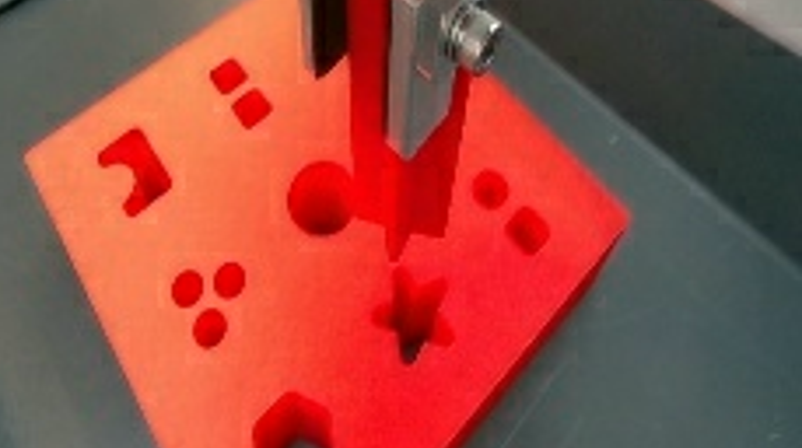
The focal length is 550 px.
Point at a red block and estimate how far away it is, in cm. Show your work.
Location: (246, 306)
Edge pixels: (110, 94), (457, 441)
Size in pixels = sqrt((457 - 110)^2 + (441 - 94)^2) = 491 px
Actual size: about 23.4 cm
Depth = focal length * actual size / size in pixels = 550 * 23.4 / 491 = 26.2 cm
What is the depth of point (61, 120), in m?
0.370
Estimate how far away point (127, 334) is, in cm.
25.0
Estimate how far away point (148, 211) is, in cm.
27.9
